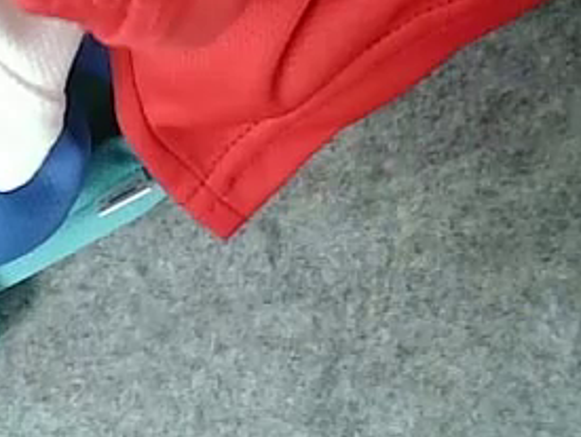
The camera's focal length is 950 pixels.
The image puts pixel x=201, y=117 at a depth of 20.2 cm.
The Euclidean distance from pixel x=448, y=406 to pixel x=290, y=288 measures 4.8 cm.
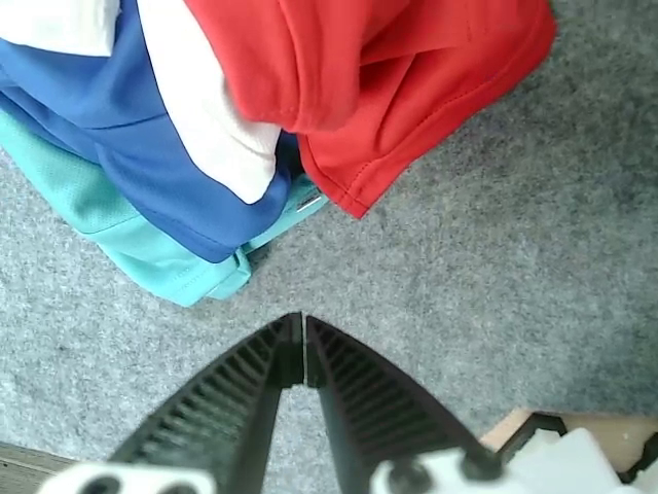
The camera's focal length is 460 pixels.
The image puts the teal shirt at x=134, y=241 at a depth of 22.5 cm.
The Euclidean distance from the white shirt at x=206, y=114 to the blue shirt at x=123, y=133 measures 6.1 cm.
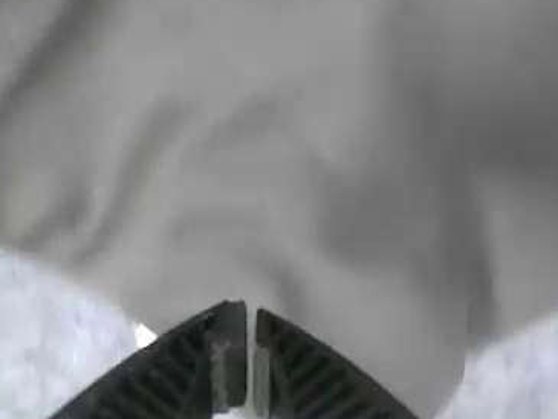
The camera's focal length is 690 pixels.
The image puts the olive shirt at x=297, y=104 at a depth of 16.8 cm.
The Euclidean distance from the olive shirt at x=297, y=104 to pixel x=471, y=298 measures 7.7 cm.
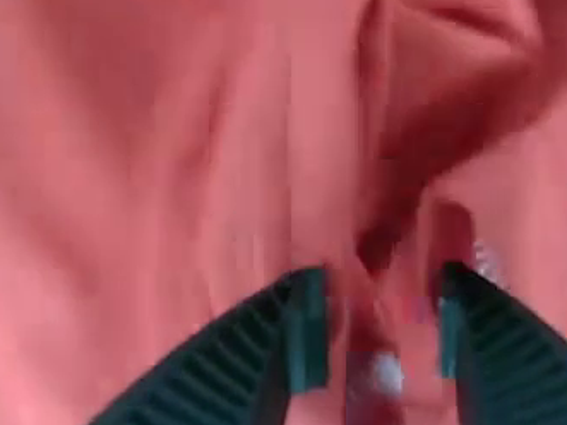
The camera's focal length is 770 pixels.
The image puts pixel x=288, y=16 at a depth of 12.6 cm.
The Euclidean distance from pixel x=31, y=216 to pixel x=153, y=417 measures 6.6 cm.
